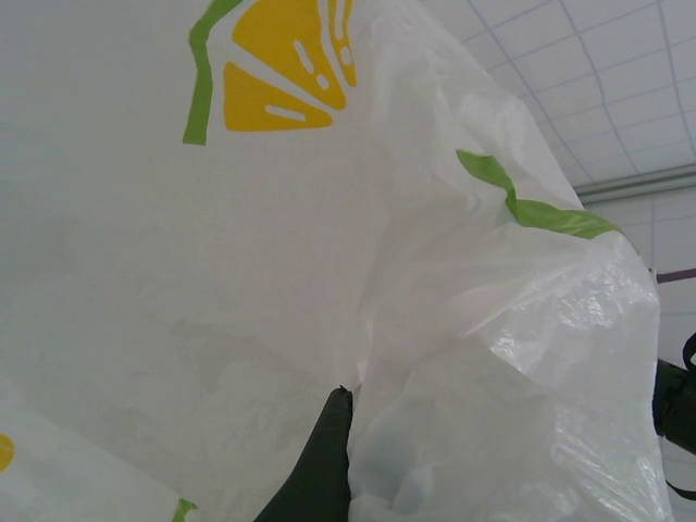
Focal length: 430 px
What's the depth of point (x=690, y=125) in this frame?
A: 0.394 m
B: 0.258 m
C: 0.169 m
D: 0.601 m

D: 0.601 m

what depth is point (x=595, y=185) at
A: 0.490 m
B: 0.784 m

B: 0.784 m

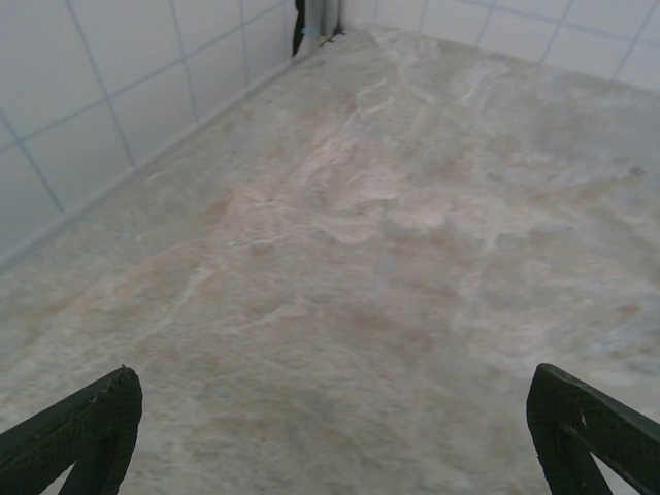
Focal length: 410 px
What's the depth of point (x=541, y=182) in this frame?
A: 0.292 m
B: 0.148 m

A: 0.292 m

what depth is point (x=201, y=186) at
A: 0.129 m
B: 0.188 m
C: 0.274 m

C: 0.274 m

